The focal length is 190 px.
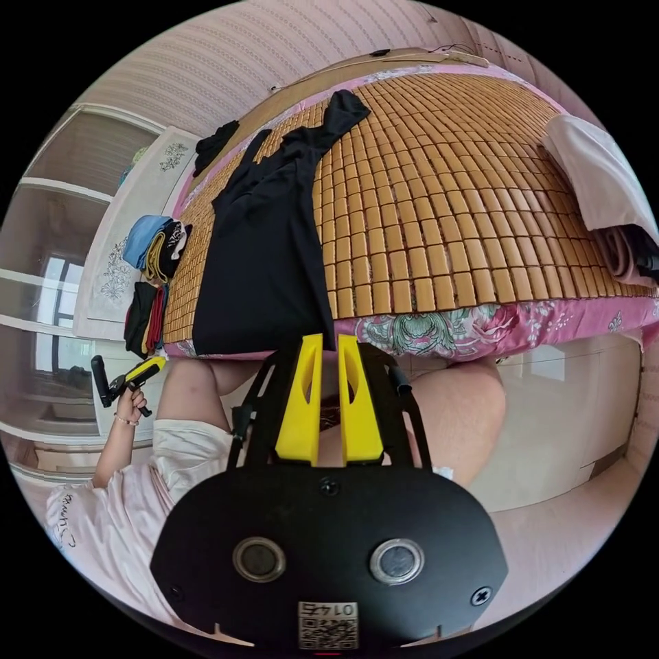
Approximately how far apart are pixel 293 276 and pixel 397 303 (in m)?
0.153

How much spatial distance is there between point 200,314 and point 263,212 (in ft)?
0.896

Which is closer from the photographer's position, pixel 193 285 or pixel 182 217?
pixel 193 285

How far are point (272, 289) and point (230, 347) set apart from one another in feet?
0.520

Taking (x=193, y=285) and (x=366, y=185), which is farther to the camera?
(x=193, y=285)

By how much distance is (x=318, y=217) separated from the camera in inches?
10.22

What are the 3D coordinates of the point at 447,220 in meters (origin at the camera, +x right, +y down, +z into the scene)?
(0.131, -0.130, 0.171)

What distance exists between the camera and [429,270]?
180 millimetres

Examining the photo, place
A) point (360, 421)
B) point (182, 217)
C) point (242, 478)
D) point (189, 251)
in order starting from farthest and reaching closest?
point (182, 217) > point (189, 251) > point (360, 421) > point (242, 478)

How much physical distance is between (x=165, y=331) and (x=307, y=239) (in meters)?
0.665

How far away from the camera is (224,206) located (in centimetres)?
41.8

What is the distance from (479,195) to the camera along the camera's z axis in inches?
5.98

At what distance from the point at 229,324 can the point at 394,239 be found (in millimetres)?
310

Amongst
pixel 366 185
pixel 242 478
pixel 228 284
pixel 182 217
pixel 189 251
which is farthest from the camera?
pixel 182 217

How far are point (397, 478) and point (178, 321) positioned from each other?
0.672m

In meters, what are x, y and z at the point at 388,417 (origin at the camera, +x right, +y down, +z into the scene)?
(0.022, 0.031, 0.069)

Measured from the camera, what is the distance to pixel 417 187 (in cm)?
18.9

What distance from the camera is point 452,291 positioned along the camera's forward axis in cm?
16.8

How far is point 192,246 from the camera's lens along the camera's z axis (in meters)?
0.524

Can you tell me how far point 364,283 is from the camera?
212mm

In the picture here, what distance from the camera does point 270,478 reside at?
0.045 metres

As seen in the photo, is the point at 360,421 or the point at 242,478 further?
the point at 360,421

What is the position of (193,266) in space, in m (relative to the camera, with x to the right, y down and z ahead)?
(-0.417, -0.208, 0.472)
